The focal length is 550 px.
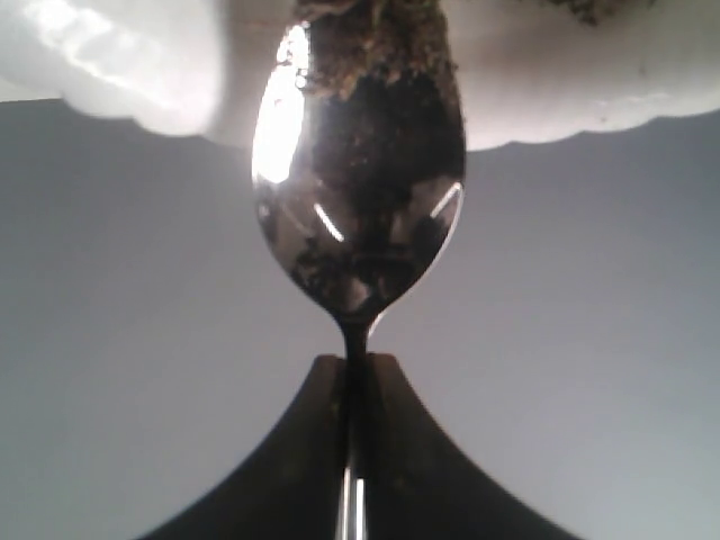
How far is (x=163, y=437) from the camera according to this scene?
627 mm

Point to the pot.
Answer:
(561, 102)

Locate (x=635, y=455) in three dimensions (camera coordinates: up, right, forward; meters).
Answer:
(-0.238, 0.315, 0.639)

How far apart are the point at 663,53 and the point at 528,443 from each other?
61.2cm

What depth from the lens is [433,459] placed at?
0.077 meters

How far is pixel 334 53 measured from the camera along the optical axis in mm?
103

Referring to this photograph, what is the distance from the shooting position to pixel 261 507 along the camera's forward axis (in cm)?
6.5

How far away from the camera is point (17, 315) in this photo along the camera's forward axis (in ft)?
2.015

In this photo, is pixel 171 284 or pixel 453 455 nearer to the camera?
pixel 453 455

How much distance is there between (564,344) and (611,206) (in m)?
0.168

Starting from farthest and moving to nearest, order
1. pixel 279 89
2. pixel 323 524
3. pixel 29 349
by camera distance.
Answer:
pixel 29 349 > pixel 279 89 > pixel 323 524

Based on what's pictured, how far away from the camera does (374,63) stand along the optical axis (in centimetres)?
10.4

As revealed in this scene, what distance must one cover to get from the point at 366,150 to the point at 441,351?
0.546 metres

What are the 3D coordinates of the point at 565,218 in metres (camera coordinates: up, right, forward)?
(0.032, 0.237, 0.639)

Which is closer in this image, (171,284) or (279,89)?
(279,89)

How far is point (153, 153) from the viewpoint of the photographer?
24.67 inches

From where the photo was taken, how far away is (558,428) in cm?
63.6

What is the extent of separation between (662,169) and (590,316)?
188mm
